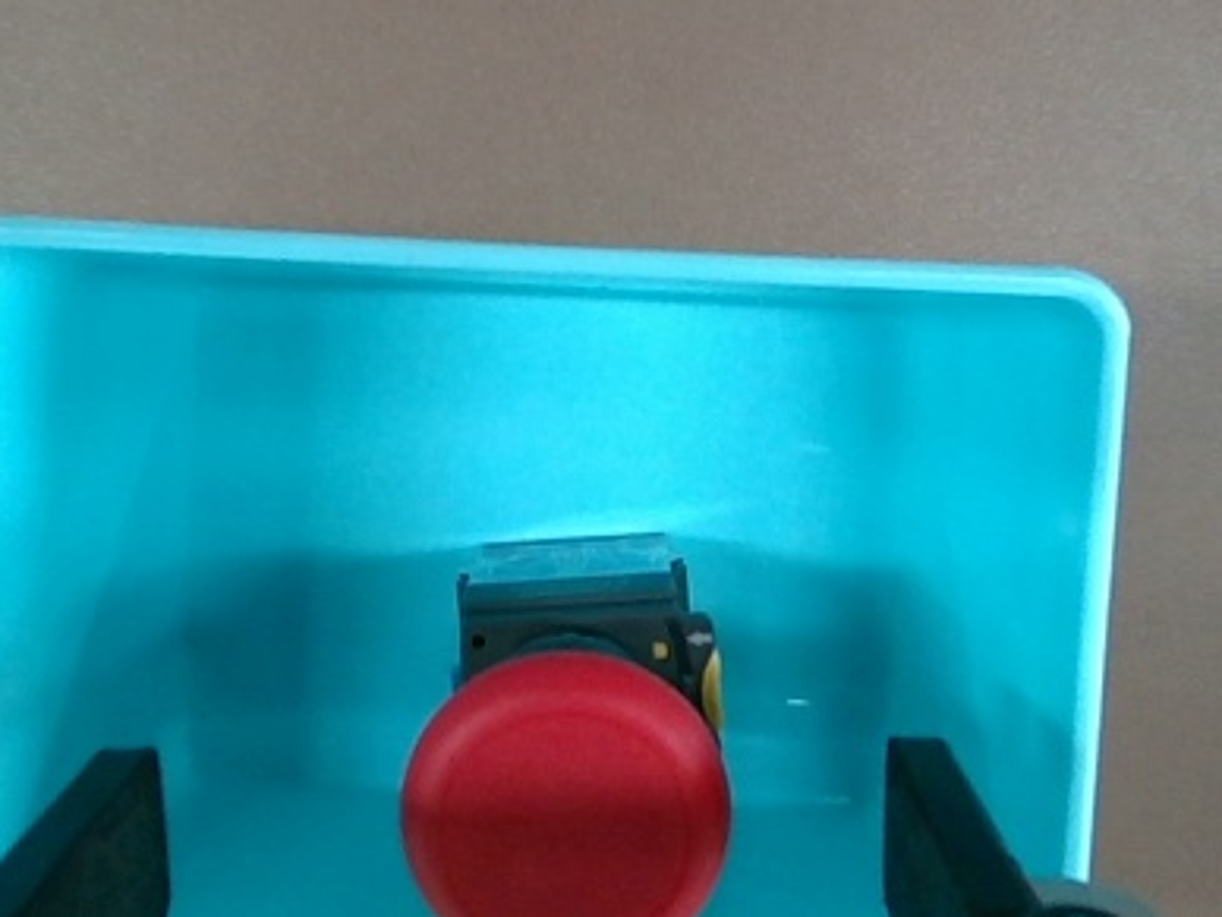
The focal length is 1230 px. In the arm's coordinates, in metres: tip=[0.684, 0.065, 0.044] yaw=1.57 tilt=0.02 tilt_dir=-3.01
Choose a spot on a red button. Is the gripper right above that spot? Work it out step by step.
Red button: pixel (568, 827)
Going straight down, the gripper lands at: (531, 771)
Offset right in the picture ≈ 0.006 m
Offset up in the picture ≈ 0.006 m (measured parallel to the ground, though from here the point appears below the landing spot)
Picture right, in the arm's axes = (cos(yaw), sin(yaw)) = (cos(1.57), sin(1.57)) = (0.001, 1.000)
Picture up, in the arm's axes = (-sin(yaw), cos(yaw)) = (-1.000, 0.001)
Move = offset right · picture right + offset up · picture up = 0.006 · (0.001, 1.000) + 0.006 · (-1.000, 0.001) = (-0.006, 0.006) m
New position = tip + move = (0.684, 0.065) + (-0.006, 0.006) = (0.678, 0.071) m
Distance to move = √((-0.006)² + 0.006²) = 0.008 m
Lined up (within 0.02 m)? 0.008 < 0.02, so yes
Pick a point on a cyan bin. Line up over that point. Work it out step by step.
Cyan bin: pixel (533, 263)
Going straight down, the gripper lands at: (531, 771)
Offset right in the picture ≈ 0.003 m
Offset up in the picture ≈ 0.069 m
Picture right, in the arm's axes = (cos(yaw), sin(yaw)) = (cos(1.57), sin(1.57)) = (0.001, 1.000)
Picture up, in the arm's axes = (-sin(yaw), cos(yaw)) = (-1.000, 0.001)
Move = offset right · picture right + offset up · picture up = 0.003 · (0.001, 1.000) + 0.069 · (-1.000, 0.001) = (-0.069, 0.003) m
New position = tip + move = (0.684, 0.065) + (-0.069, 0.003) = (0.615, 0.068) m
Distance to move = √((-0.069)² + 0.003²) = 0.069 m
Lined up before the move (within 0.02 m)? 0.069 ≥ 0.02, so no
